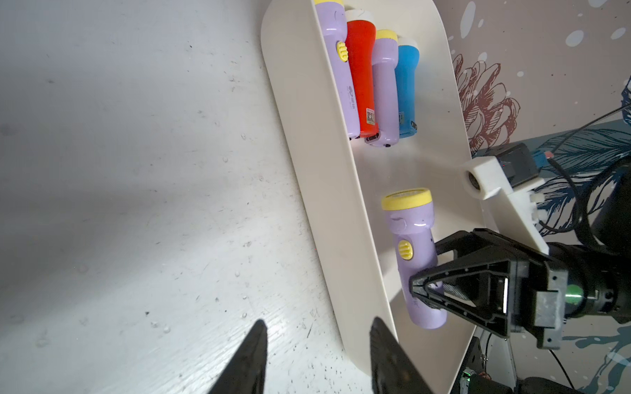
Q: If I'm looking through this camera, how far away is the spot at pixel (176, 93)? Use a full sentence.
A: Relative to the camera, the spot at pixel (176, 93) sits at a depth of 6.3 in.
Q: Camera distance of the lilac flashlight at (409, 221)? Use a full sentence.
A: Relative to the camera, the lilac flashlight at (409, 221) sits at a depth of 8.1 in.
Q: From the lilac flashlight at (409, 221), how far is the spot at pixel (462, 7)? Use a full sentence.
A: The lilac flashlight at (409, 221) and the spot at pixel (462, 7) sit about 23.4 in from each other.
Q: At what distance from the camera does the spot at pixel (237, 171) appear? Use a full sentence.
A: The spot at pixel (237, 171) lies at roughly 7.2 in from the camera.
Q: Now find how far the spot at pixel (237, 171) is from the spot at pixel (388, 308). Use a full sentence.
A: The segment joining the spot at pixel (388, 308) and the spot at pixel (237, 171) has a length of 5.7 in.
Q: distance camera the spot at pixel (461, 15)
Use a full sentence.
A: The distance from the camera to the spot at pixel (461, 15) is 21.2 in.
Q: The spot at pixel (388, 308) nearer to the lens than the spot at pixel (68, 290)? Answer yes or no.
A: no
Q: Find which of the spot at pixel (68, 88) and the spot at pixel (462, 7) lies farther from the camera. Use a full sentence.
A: Measured from the camera, the farther of the spot at pixel (68, 88) and the spot at pixel (462, 7) is the spot at pixel (462, 7).
